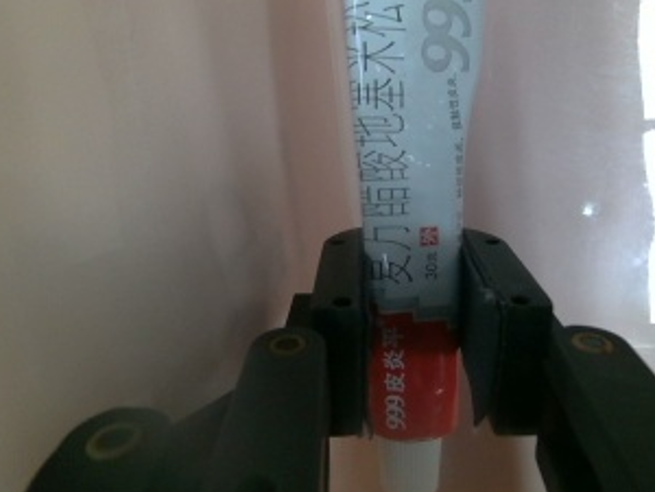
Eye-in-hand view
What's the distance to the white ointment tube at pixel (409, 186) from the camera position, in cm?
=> Estimated at 8.7 centimetres.
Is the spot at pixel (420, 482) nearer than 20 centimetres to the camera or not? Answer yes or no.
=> yes
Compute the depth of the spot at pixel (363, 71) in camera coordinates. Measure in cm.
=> The spot at pixel (363, 71) sits about 8.1 centimetres away.
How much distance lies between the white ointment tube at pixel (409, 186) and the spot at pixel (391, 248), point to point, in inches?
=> It comes to 0.5 inches.
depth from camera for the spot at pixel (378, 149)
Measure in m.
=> I'd say 0.085 metres.
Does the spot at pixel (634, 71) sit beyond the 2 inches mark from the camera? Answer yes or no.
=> yes
